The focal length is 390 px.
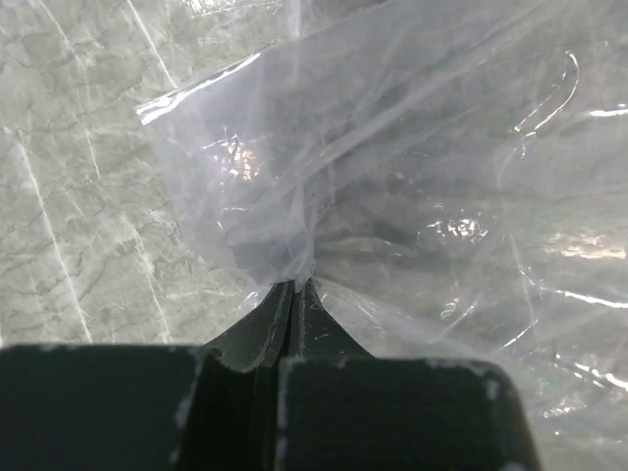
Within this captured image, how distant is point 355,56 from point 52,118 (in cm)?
9.6

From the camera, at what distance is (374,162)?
12.2cm

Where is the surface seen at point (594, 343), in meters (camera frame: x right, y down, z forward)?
(0.116, 0.044, 0.157)

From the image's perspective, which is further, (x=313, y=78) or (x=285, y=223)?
(x=285, y=223)

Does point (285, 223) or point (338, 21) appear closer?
point (338, 21)

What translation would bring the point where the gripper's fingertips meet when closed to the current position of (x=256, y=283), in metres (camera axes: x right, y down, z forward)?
(-0.017, 0.000, 0.005)

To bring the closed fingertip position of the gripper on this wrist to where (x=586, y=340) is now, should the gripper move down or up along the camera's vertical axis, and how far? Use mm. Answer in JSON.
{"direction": "down", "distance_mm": 25}

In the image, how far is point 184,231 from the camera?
0.464 feet

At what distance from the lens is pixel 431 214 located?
0.13 metres

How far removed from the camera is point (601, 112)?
110 millimetres

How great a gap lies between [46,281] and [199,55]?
11.8cm

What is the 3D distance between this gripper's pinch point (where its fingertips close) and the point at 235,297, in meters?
0.03

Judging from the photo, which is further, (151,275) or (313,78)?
(151,275)

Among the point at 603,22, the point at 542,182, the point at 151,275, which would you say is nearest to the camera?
the point at 603,22

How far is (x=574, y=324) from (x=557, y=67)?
0.10 m

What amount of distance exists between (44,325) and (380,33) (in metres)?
0.19

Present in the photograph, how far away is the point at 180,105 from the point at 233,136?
0.02 m

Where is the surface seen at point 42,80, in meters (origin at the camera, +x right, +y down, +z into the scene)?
(-0.081, -0.047, 0.114)

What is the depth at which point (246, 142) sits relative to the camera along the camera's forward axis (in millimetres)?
122

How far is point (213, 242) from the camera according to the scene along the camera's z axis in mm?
144

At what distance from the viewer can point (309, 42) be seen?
0.342 ft

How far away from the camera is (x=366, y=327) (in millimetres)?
161

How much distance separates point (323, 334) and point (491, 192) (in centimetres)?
7.7

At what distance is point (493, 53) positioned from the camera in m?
0.10

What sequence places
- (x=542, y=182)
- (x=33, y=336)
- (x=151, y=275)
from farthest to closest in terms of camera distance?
1. (x=33, y=336)
2. (x=151, y=275)
3. (x=542, y=182)

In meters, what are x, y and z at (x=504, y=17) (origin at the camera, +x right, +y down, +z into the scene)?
(0.050, -0.057, 0.098)

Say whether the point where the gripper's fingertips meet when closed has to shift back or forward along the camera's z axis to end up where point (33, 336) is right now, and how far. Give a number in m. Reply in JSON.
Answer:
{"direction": "forward", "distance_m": 0.031}
